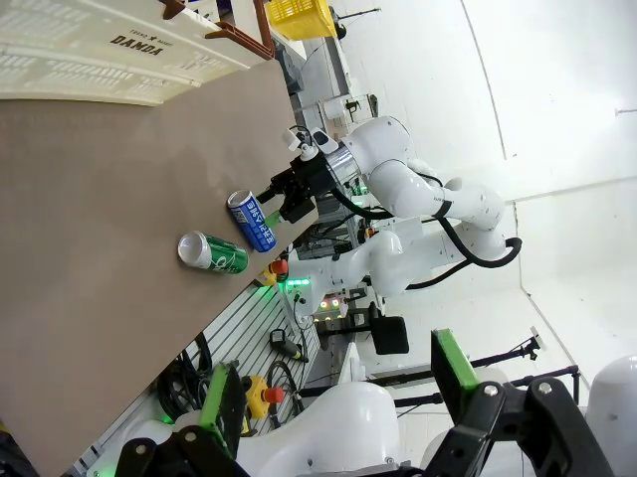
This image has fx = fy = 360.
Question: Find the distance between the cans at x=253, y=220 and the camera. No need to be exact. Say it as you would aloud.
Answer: Sixty-eight centimetres

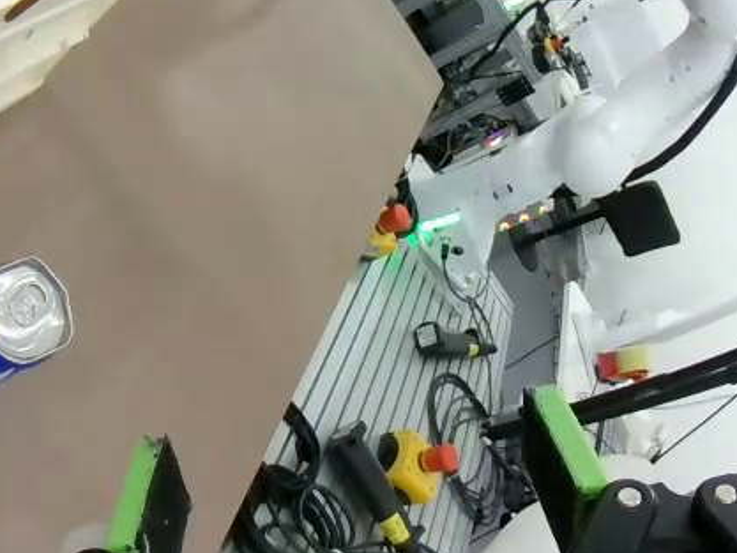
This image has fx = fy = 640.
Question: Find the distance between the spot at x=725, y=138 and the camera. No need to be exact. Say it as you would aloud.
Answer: Four hundred forty centimetres

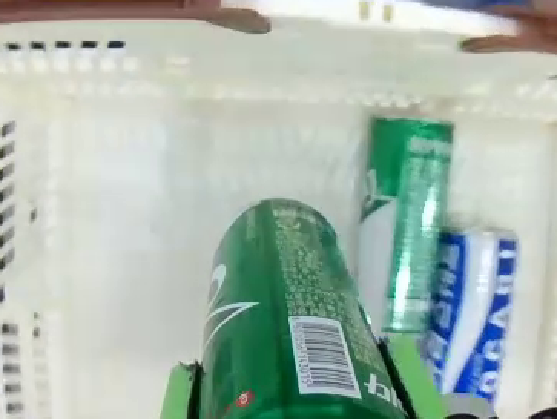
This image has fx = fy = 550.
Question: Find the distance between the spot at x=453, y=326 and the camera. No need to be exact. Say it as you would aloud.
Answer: Thirty-two centimetres

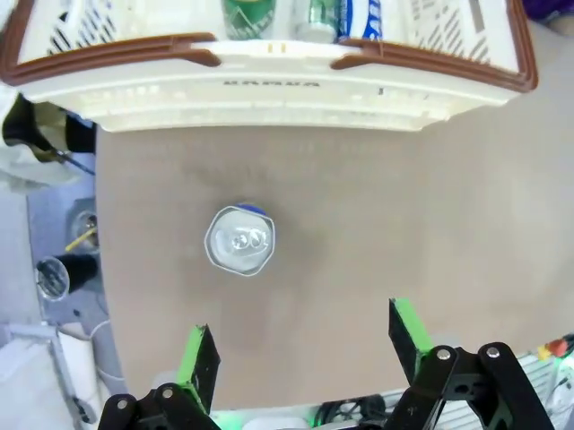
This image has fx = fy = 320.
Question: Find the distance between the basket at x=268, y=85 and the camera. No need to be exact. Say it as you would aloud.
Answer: Twenty-three centimetres

